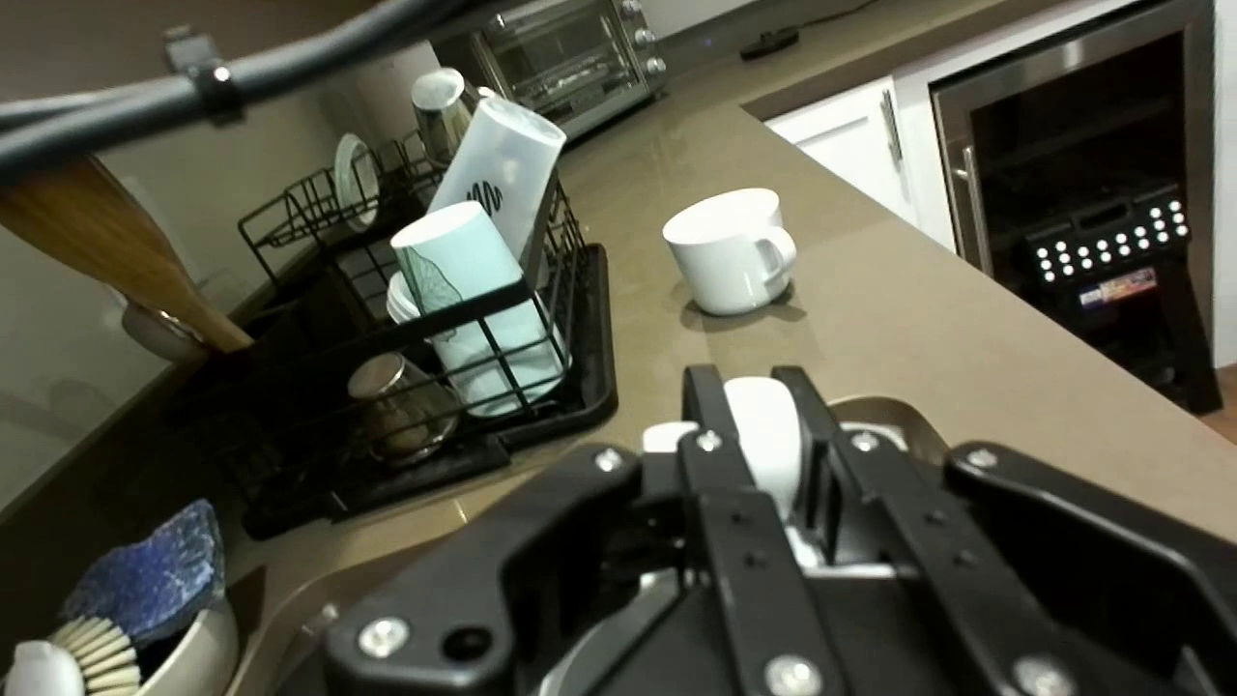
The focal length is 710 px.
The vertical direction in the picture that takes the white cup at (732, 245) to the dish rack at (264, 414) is down.
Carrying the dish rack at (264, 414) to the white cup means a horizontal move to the right in the frame.
